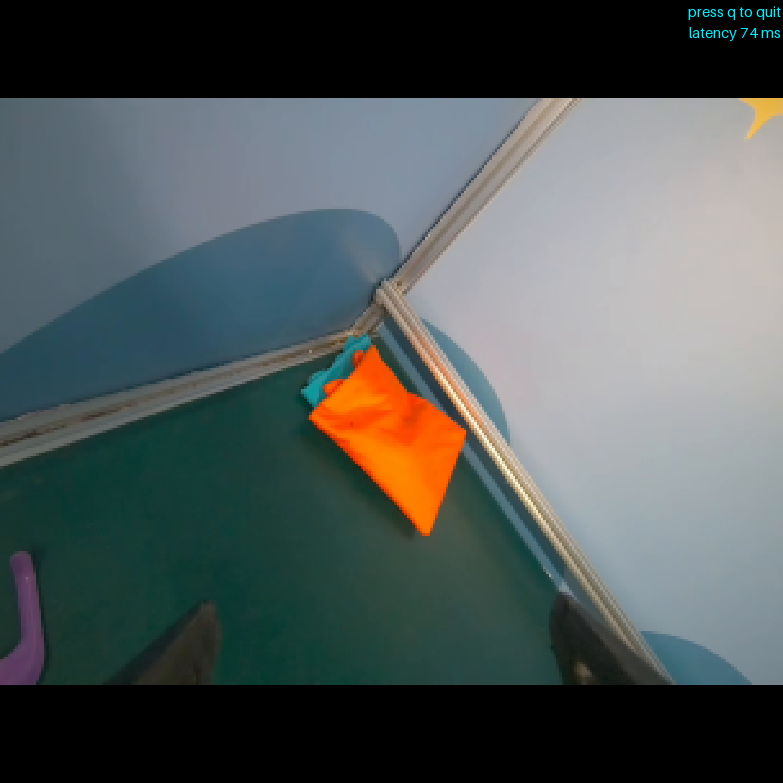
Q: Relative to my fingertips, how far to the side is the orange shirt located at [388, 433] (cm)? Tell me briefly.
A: 0.9 centimetres to the right to line up with the orange shirt located at [388, 433].
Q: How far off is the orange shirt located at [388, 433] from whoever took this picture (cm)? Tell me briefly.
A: Roughly 45.3 centimetres.
